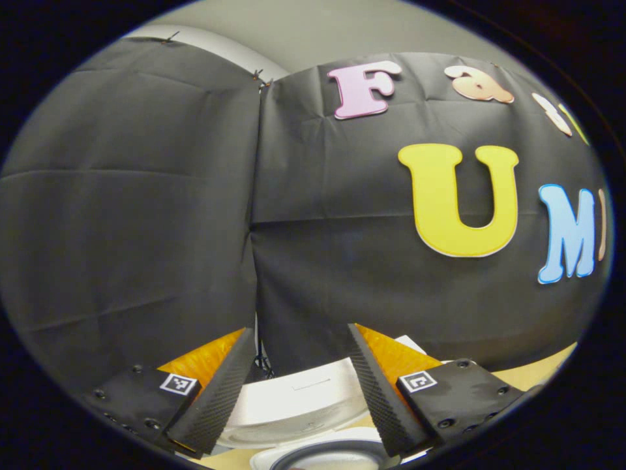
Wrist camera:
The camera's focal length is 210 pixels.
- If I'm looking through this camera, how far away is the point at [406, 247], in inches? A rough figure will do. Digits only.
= 20
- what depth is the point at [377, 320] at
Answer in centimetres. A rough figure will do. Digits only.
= 56
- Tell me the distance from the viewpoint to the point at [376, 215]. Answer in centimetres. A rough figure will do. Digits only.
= 56
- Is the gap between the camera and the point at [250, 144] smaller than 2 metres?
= Yep
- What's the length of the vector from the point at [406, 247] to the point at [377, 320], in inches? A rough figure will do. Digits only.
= 10
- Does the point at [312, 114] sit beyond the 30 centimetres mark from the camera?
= Yep
